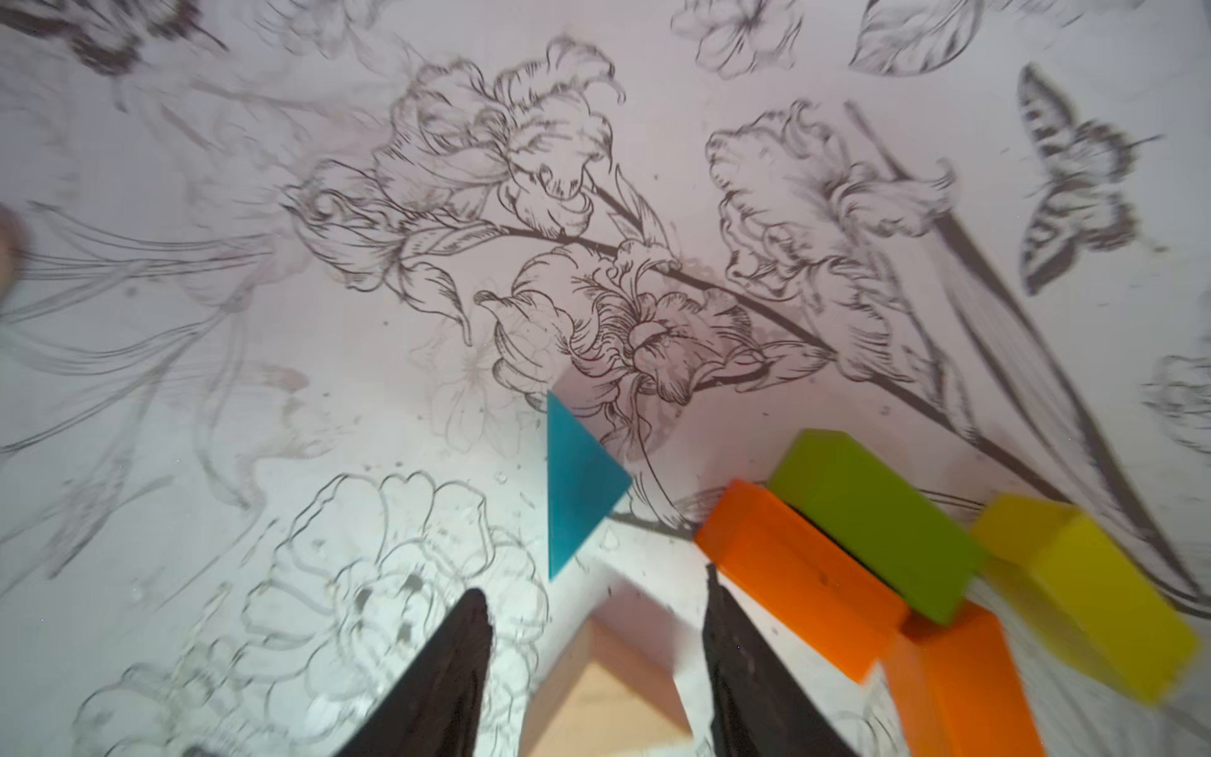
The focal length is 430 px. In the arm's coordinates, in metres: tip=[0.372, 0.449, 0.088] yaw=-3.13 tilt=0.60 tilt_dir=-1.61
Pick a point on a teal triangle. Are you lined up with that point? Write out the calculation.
Teal triangle: pixel (580, 488)
Spot straight below the gripper: (589, 536)
Gap right in the picture ≈ -0.004 m
Gap up in the picture ≈ 0.020 m
Picture right, in the arm's axes = (cos(yaw), sin(yaw)) = (cos(-3.13), sin(-3.13)) = (-1.000, -0.012)
Picture up, in the arm's axes = (-sin(yaw), cos(yaw)) = (0.012, -1.000)
Move = gap right × picture right + gap up × picture up = -0.004 × (-1.000, -0.012) + 0.020 × (0.012, -1.000) = (0.004, -0.020) m
Goal = tip + move = (0.372, 0.449) + (0.004, -0.020) = (0.376, 0.429) m
Distance to move = √(0.004² + (-0.020)²) = 0.02040 m
Lined up (within 0.02 m)? 0.02040 ≥ 0.02, so no
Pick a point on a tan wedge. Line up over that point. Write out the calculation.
Tan wedge: pixel (603, 695)
Spot straight below the gripper: (589, 536)
Gap right in the picture ≈ 0.005 m
Gap up in the picture ≈ -0.041 m
Picture right, in the arm's axes = (cos(yaw), sin(yaw)) = (cos(-3.13), sin(-3.13)) = (-1.000, -0.012)
Picture up, in the arm's axes = (-sin(yaw), cos(yaw)) = (0.012, -1.000)
Move = gap right × picture right + gap up × picture up = 0.005 × (-1.000, -0.012) + (-0.041) × (0.012, -1.000) = (-0.005, 0.041) m
Goal = tip + move = (0.372, 0.449) + (-0.005, 0.041) = (0.367, 0.490) m
Distance to move = √((-0.005)² + 0.041²) = 0.041 m
Lined up before the move (within 0.02 m)? 0.041 ≥ 0.02, so no
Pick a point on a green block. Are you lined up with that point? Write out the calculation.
Green block: pixel (871, 517)
Spot straight below the gripper: (589, 536)
Gap right in the picture ≈ 0.098 m
Gap up in the picture ≈ 0.011 m
Picture right, in the arm's axes = (cos(yaw), sin(yaw)) = (cos(-3.13), sin(-3.13)) = (-1.000, -0.012)
Picture up, in the arm's axes = (-sin(yaw), cos(yaw)) = (0.012, -1.000)
Move = gap right × picture right + gap up × picture up = 0.098 × (-1.000, -0.012) + 0.011 × (0.012, -1.000) = (-0.098, -0.012) m
Goal = tip + move = (0.372, 0.449) + (-0.098, -0.012) = (0.274, 0.437) m
Distance to move = √((-0.098)² + (-0.012)²) = 0.099 m
Lined up (within 0.02 m)? 0.099 ≥ 0.02, so no
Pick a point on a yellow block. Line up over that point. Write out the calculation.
Yellow block: pixel (1088, 590)
Spot straight below the gripper: (589, 536)
Gap right in the picture ≈ 0.178 m
Gap up in the picture ≈ -0.013 m
Picture right, in the arm's axes = (cos(yaw), sin(yaw)) = (cos(-3.13), sin(-3.13)) = (-1.000, -0.012)
Picture up, in the arm's axes = (-sin(yaw), cos(yaw)) = (0.012, -1.000)
Move = gap right × picture right + gap up × picture up = 0.178 × (-1.000, -0.012) + (-0.013) × (0.012, -1.000) = (-0.178, 0.011) m
Goal = tip + move = (0.372, 0.449) + (-0.178, 0.011) = (0.194, 0.460) m
Distance to move = √((-0.178)² + 0.011²) = 0.178 m
Lined up before the move (within 0.02 m)? 0.178 ≥ 0.02, so no
